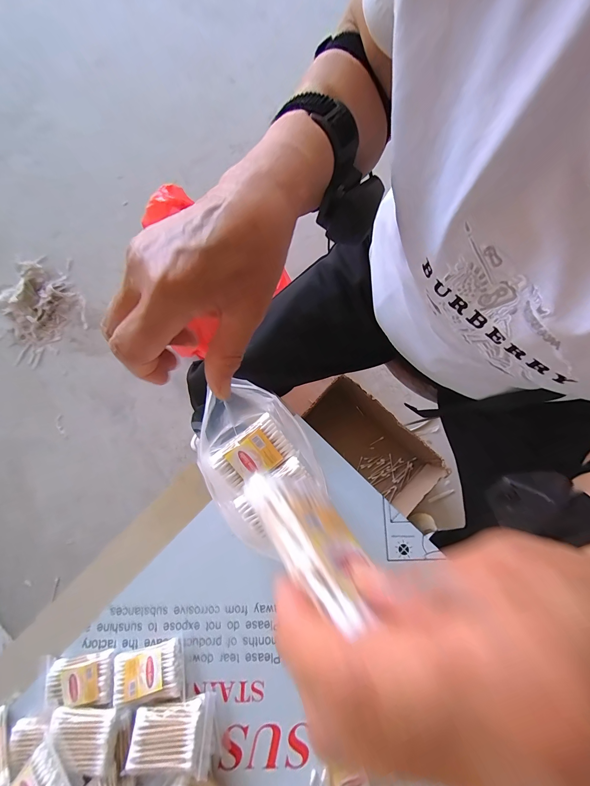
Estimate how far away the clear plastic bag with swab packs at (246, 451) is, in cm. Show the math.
Edge pixels: (202, 422), (277, 558)
Actual span: about 15.0 cm
Span in the image = sqrt((277 - 202)^2 + (558 - 422)^2) = 155 px
Focal length: about 300 px
Distance = focal length * actual span / span in the image = 300 * 15.0 / 155 = 29.0 cm
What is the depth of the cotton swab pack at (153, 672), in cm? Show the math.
Edge pixels: (113, 672), (184, 672)
Actual span: about 8.7 cm
Span in the image = 184 - 113 = 71 px
Distance = focal length * actual span / span in the image = 300 * 8.7 / 71 = 36.8 cm
